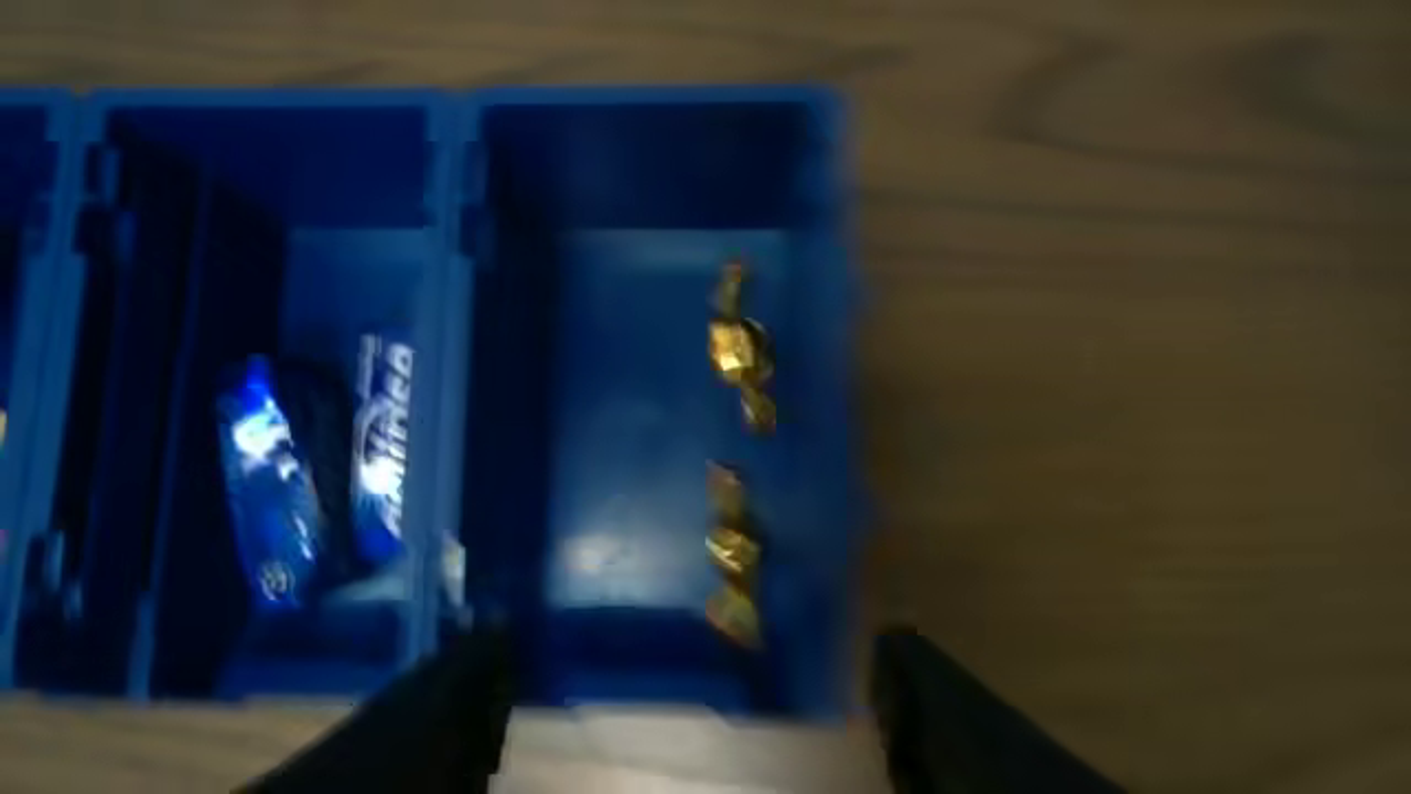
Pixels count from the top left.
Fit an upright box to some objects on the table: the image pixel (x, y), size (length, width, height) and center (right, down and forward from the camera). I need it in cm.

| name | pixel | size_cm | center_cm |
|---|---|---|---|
| blue plastic bin | [598, 226] | [16.9, 9.9, 8.1] | [-1.4, 0.8, 21.7] |

